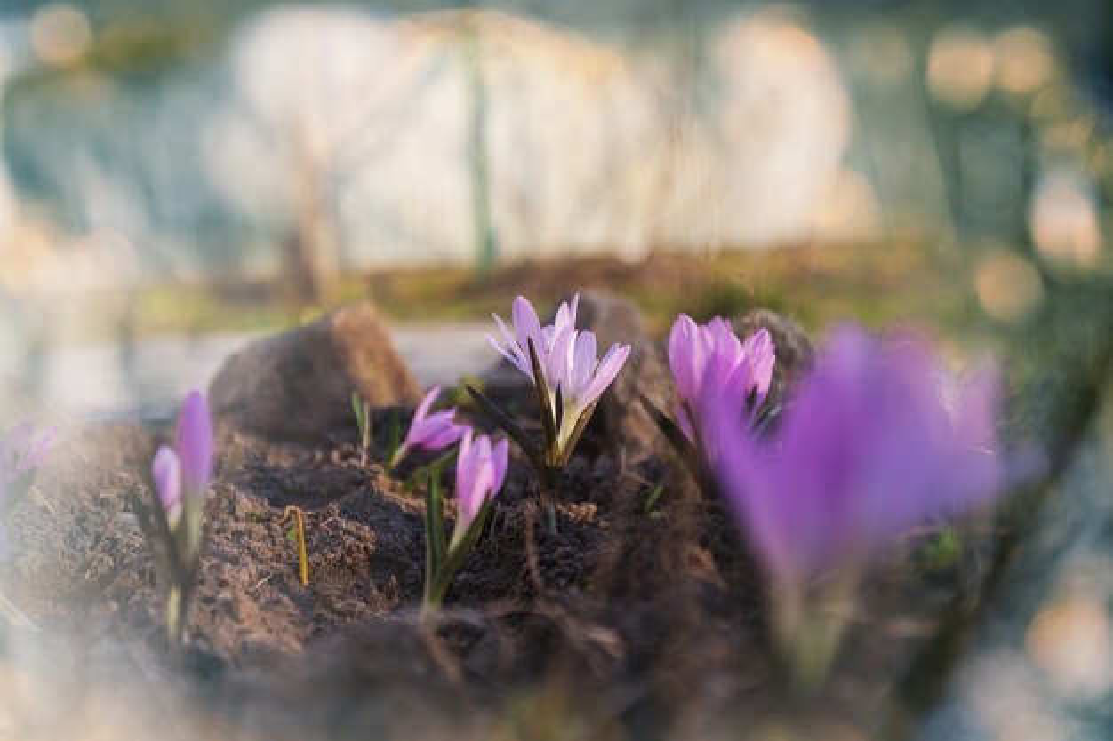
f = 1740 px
Lengthwise, the green leaf at (x=544, y=407) comes in at around 39 millimeters.
In reality, the cluster of crocus at (x=848, y=470) is 57 millimeters wide.
The flower stem at (x=299, y=542) sits 550 millimeters from the camera.
